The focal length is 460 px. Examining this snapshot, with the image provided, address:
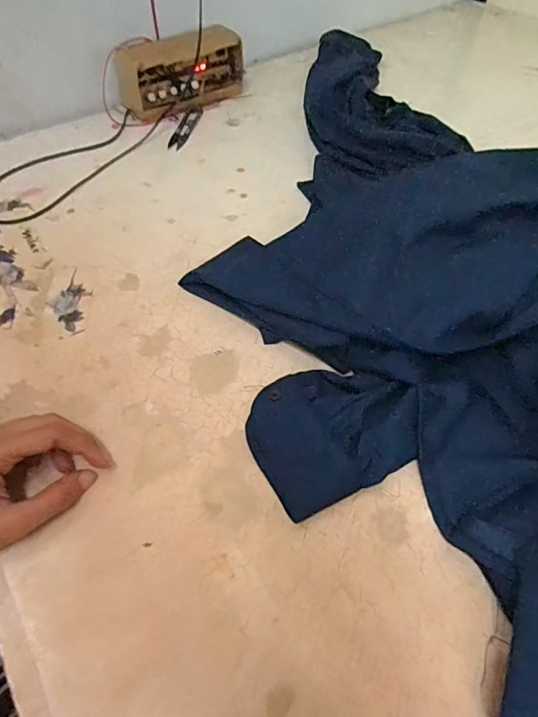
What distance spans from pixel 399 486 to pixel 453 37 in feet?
2.98

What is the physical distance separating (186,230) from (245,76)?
0.38m

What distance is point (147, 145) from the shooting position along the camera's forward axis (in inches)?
24.60

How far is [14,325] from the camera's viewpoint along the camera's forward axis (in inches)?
17.33

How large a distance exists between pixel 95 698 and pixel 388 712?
171 millimetres

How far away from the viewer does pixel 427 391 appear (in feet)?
1.20

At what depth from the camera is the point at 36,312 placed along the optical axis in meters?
0.45

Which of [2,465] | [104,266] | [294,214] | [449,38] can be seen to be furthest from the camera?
[449,38]

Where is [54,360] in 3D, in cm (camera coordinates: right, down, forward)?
(-19.4, 0.2, 41.3)

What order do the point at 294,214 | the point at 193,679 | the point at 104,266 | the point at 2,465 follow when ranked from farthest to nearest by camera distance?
1. the point at 294,214
2. the point at 104,266
3. the point at 2,465
4. the point at 193,679

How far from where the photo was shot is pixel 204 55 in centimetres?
66.2

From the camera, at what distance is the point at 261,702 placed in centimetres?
26.7

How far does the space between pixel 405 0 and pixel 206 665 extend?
1.17 metres

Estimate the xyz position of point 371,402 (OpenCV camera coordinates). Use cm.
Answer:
(8.2, 3.5, 36.6)

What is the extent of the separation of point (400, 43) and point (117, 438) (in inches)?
33.72

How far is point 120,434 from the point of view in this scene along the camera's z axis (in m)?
0.37

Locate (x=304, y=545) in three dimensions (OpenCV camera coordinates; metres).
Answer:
(0.024, 0.130, 0.318)

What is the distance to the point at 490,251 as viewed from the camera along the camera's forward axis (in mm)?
414

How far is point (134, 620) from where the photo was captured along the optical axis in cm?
29.3

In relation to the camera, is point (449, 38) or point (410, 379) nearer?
point (410, 379)

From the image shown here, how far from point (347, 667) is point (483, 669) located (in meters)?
0.08

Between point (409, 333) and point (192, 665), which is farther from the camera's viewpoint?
point (409, 333)
